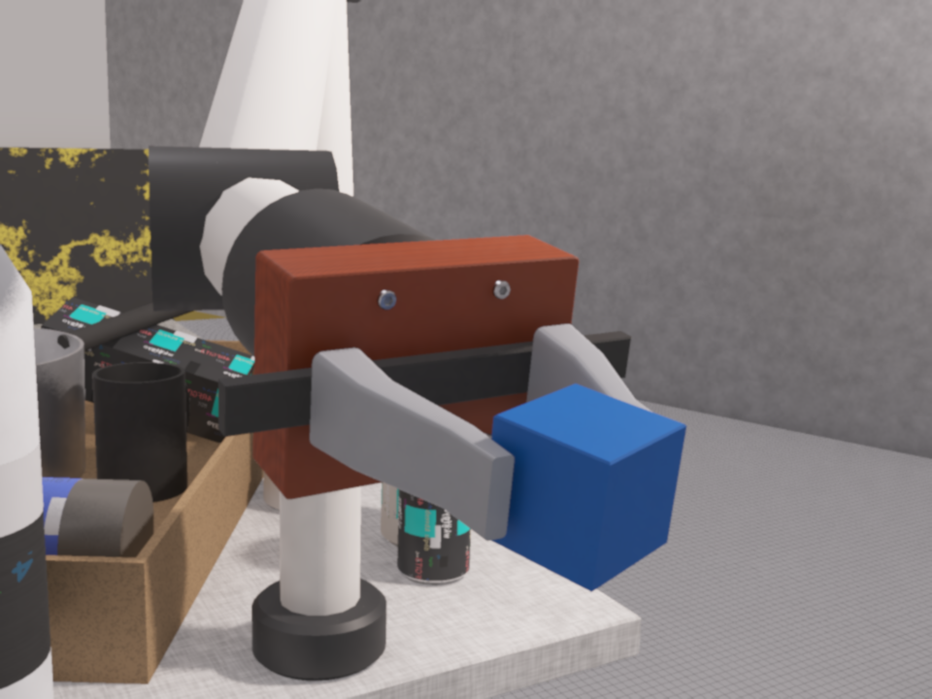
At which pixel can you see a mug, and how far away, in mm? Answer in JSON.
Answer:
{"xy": [143, 425], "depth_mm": 864}

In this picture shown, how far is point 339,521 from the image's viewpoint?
2.016 ft

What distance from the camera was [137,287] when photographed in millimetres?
1666

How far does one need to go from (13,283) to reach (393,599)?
0.343 meters

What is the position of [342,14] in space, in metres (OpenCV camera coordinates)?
(-0.073, -0.199, 0.624)

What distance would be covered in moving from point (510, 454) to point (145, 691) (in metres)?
0.463

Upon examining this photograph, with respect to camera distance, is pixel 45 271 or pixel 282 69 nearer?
pixel 282 69

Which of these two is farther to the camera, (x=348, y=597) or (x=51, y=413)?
(x=51, y=413)

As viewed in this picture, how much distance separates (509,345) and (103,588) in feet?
1.310

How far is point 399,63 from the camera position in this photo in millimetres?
4537

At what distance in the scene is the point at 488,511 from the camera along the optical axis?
217 millimetres

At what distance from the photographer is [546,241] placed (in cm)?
422.9

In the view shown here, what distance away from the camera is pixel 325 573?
2.025ft

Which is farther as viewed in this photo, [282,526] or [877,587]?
[877,587]

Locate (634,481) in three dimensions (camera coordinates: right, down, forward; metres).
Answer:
(0.034, 0.027, 0.214)

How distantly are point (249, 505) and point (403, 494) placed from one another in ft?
0.671

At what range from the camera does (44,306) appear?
1.600 metres

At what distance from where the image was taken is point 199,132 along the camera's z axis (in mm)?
5373
